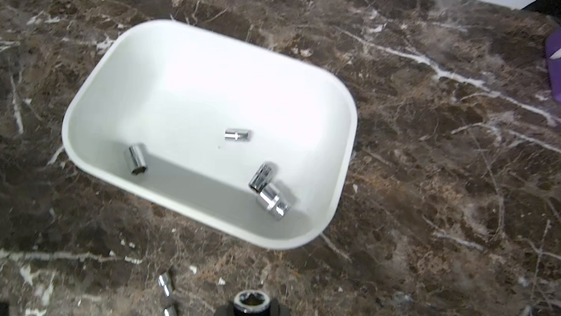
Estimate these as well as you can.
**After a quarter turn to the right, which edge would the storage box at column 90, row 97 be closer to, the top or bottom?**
top

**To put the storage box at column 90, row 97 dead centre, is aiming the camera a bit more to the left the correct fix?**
yes

